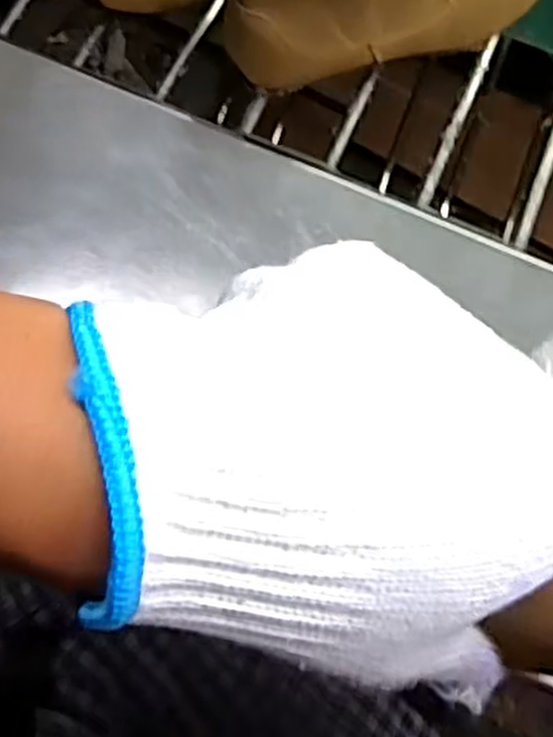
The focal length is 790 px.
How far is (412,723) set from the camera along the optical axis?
2.040ft

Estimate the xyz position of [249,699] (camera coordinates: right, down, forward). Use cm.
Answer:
(-2.4, 20.9, 57.1)

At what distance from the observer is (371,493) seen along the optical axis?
0.618 ft

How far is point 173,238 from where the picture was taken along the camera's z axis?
0.512m

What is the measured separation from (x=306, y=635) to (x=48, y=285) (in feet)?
1.129

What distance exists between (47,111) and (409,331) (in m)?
0.413

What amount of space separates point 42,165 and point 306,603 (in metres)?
0.428

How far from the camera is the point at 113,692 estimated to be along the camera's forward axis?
0.531 m

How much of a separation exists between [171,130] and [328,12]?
0.132 m

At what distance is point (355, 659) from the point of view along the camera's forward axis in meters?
0.207

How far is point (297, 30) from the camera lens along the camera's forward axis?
0.522 metres

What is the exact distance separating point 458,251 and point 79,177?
25.8 cm

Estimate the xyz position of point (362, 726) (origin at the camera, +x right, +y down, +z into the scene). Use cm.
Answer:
(4.8, 22.4, 58.5)

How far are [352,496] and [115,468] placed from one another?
0.053 metres

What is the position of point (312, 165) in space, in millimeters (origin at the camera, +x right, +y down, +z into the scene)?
(24, -145, 554)

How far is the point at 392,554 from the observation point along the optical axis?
18.9 centimetres

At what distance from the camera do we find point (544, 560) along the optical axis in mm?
203

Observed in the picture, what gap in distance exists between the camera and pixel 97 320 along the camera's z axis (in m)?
0.184
